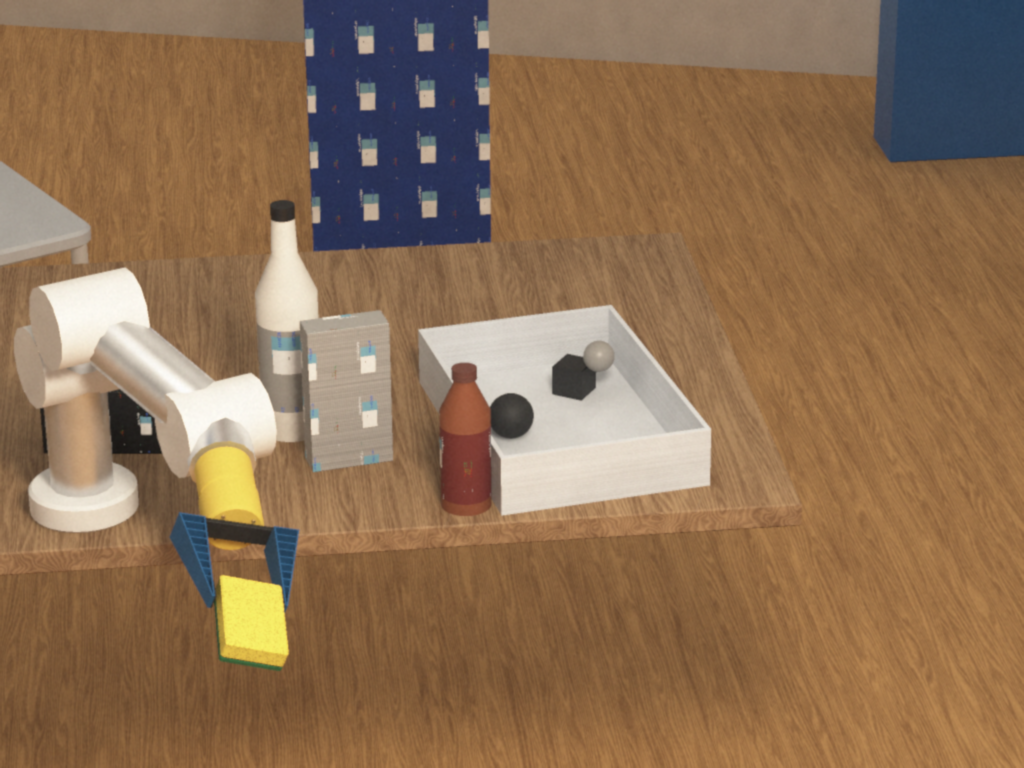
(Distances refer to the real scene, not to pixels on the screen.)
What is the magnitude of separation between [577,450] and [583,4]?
363.9cm

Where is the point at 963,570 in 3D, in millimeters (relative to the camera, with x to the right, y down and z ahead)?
(732, 302, 4623)

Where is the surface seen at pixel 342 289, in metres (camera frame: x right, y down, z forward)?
(-0.235, -0.131, 3.955)

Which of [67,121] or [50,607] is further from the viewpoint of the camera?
[67,121]

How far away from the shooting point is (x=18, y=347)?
10.783ft

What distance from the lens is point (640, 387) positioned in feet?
11.88

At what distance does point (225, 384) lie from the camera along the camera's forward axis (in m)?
3.18

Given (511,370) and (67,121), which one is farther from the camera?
(67,121)

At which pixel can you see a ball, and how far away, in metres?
[598,356], 3.592 metres

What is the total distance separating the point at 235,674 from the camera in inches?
171.19

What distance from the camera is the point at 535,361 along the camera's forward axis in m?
3.71

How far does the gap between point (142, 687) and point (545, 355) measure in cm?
98.7

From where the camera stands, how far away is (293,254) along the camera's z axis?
345.3cm

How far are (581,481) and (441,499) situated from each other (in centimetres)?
16.7

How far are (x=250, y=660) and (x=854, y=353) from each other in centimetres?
264.0

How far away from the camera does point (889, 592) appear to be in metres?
4.56

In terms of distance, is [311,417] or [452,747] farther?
[452,747]

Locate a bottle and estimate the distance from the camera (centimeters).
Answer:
(281, 323), 346.3 centimeters

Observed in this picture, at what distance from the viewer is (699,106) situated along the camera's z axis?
21.662 feet
